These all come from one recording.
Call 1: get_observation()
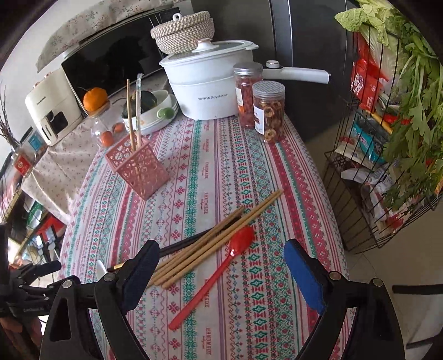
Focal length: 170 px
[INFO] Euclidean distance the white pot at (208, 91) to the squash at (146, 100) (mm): 177
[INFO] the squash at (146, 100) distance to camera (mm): 365
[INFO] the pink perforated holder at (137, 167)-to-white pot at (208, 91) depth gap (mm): 64
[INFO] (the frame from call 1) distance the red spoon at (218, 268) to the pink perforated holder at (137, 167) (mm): 198
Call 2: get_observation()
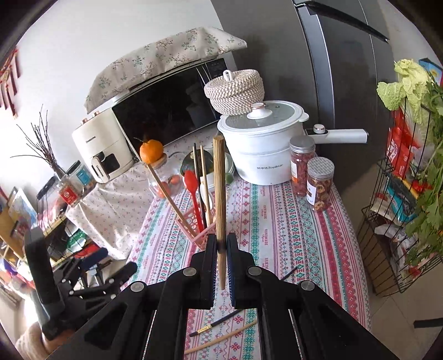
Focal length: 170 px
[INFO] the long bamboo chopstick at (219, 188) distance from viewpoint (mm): 109
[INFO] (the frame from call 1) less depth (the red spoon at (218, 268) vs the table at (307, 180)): red spoon
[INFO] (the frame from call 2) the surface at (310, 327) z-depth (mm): 43
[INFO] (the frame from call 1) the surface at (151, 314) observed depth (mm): 185
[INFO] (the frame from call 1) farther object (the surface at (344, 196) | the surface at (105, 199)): surface at (344, 196)
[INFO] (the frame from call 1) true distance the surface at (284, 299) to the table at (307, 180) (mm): 190
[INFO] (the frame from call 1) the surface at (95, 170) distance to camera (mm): 387
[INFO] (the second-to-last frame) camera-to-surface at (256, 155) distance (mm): 316
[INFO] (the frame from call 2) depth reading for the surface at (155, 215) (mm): 521
